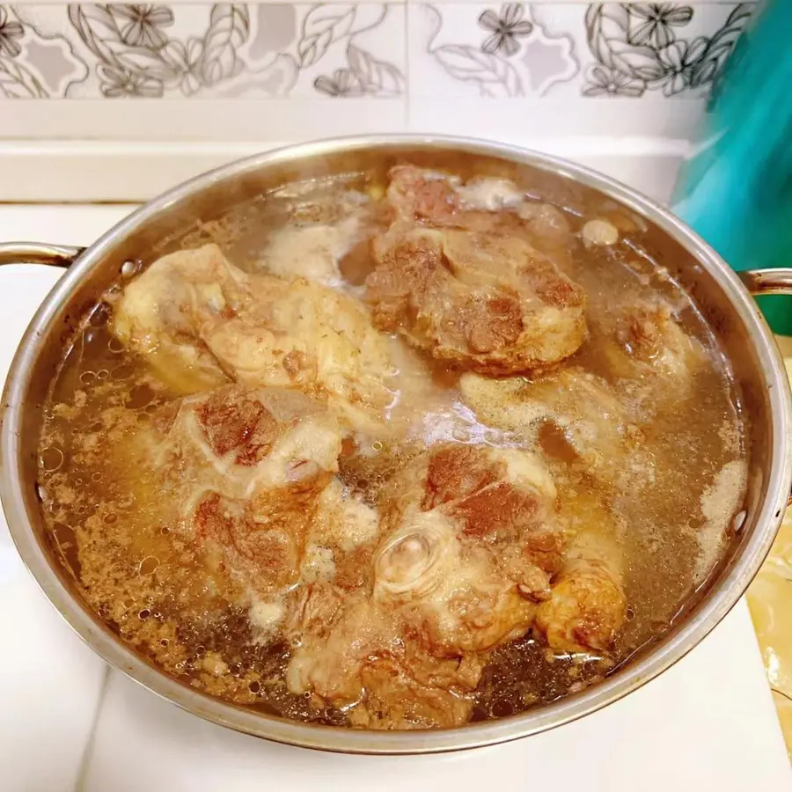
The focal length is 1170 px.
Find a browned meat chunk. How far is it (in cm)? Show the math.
Position in the image: (472, 287)
Edges: (384, 234), (575, 350)
Span in pixels = √((575 − 384)² + (350 − 234)²) = 223 px
Real span ≈ 9.6 cm
Distance = focal length × real span ÷ span in pixels = 1170 × 9.6 ÷ 223 = 50.4 cm
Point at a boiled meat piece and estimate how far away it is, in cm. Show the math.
Position in the image: (255, 334)
Edges: (123, 295), (395, 374)
Span in pixels = √((395 − 123)² + (374 − 295)²) = 283 px
Real span ≈ 11.9 cm
Distance = focal length × real span ÷ span in pixels = 1170 × 11.9 ÷ 283 = 49.2 cm
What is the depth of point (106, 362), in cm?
49.9
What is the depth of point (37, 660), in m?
0.48
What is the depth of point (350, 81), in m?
0.60
